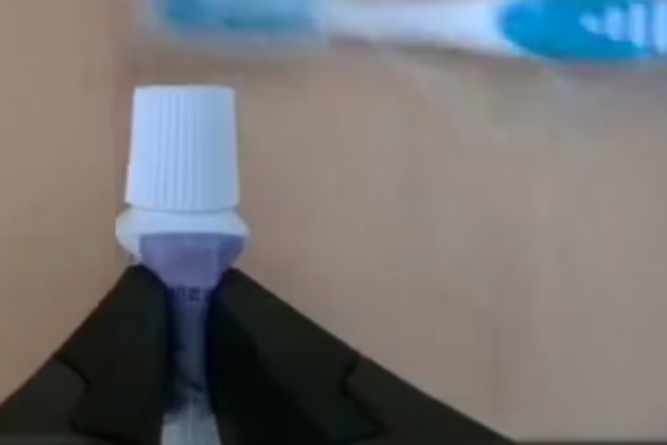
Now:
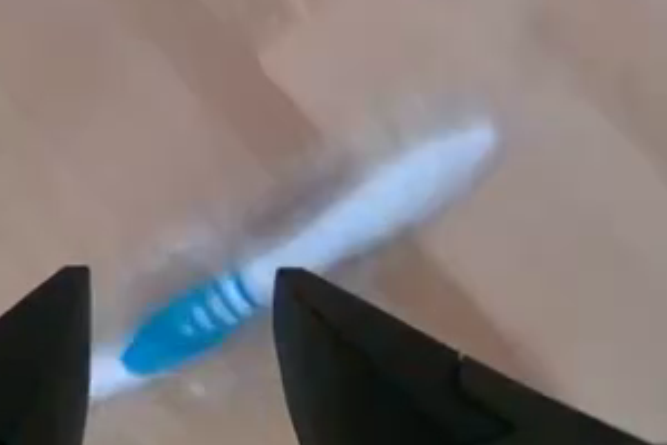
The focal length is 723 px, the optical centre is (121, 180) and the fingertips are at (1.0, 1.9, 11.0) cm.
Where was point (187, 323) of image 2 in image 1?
[594, 20]
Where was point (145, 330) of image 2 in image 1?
[551, 0]
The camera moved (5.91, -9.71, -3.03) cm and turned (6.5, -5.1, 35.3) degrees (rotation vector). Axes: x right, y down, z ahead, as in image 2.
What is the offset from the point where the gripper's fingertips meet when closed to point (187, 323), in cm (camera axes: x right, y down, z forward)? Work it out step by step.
Match in image 1: (594, 20)
Lens distortion: small
Corrected for the turn = (594, 20) rotated by (-6.5, 5.1, -35.3) degrees = (504, -171)
Disparity in y = -171 - 323 = -494 px
Pixels from centre = -171 - 180 = -351 px
Depth = (focal length * move down - pixels from centre * move ahead) / disparity = (723 * (-9.71) - (-351) * (-3.03)) / (-494) = (-7020.33 - 1063.53) / (-494) = -8083.86 / (-494) = 16.4 cm
Right of the camera = (x - centre x) * depth / focal length = (187 - 121) * 16.4 / 723 = 1.5 cm
Down from the camera = (y - centre y) * depth / focal length = (323 - 180) * 16.4 / 723 = 3.2 cm
Offset = (right, down, depth) - fingertips = (1.5, 3.2, 16.4) - (1.0, 1.9, 11.0) = (0.5, 1.3, 5.4) cm
If I closed now, would that point be between the fingertips? no
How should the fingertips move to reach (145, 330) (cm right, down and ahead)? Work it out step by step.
Match in image 1: (551, 0)
Lens distortion: small
Corrected for the turn = (551, 0) rotated by (-6.5, 5.1, -35.3) degrees = (454, -160)
Disparity in y = -160 - 330 = -490 px
Pixels from centre = -160 - 180 = -340 px
Depth = (focal length * move down - pixels from centre * move ahead) / disparity = (723 * (-9.71) - (-340) * (-3.03)) / (-490) = (-7020.33 - 1030.2) / (-490) = -8050.53 / (-490) = 16.4 cm
Right of the camera = (x - centre x) * depth / focal length = (145 - 121) * 16.4 / 723 = 0.5 cm
Down from the camera = (y - centre y) * depth / focal length = (330 - 180) * 16.4 / 723 = 3.4 cm
Offset = (right, down, depth) - fingertips = (0.5, 3.4, 16.4) - (1.0, 1.9, 11.0) = (-0.5, 1.5, 5.4) cm
If I closed now, would that point be between the fingertips? no
